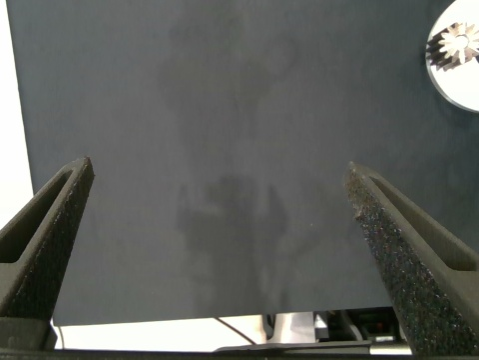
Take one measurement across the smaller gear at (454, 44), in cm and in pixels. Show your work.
True size ≈ 4.2 cm
Edge pixels: (445, 29), (465, 62)
Size in the image = sqrt((465 - 445)^2 + (62 - 29)^2) = 39 px
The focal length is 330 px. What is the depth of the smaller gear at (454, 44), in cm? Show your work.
Depth = focal length * true size / size in the image = 330 * 4.2 / 39 = 35.5 cm
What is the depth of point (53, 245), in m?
0.087
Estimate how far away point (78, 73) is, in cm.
42.6
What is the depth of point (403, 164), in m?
0.383
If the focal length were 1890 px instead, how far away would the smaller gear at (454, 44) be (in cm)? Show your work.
Depth = focal length * true size / size in the image = 1890 * 4.2 / 39 = 203.5 cm
